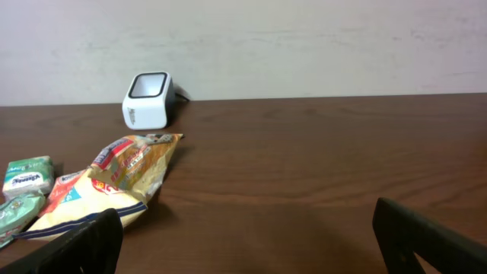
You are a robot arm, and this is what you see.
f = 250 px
With respect to the gripper tips, the lateral displacement of the scanner located at (148,100) is 18.7 cm to the left.
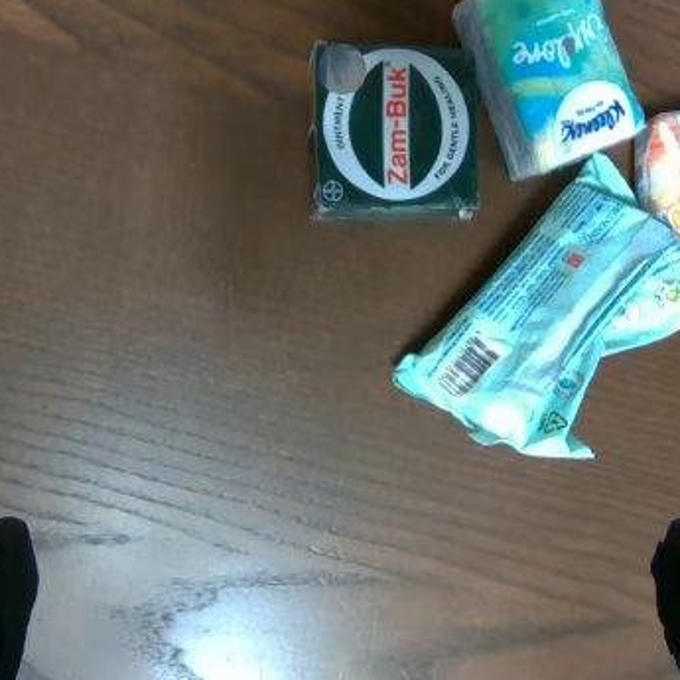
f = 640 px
With respect to the gripper tips, the lateral displacement of the crumpled teal wrapper located at (562,298) is 8.4 cm to the right.
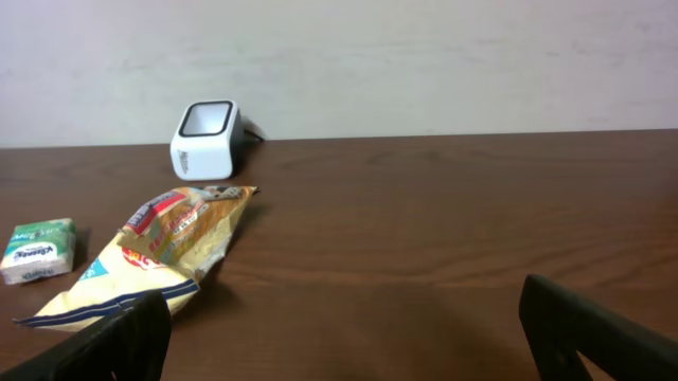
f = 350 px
With respect to the gripper tips, the lateral displacement of the scanner located at (206,141) is 18.8 cm to the left.
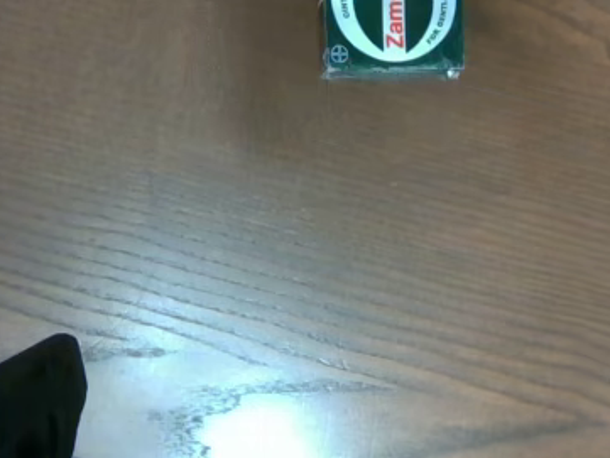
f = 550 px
With respect to the gripper tips, the lateral displacement of the small green Zam-Buk box located at (391,5) is 1.9 cm to the right.
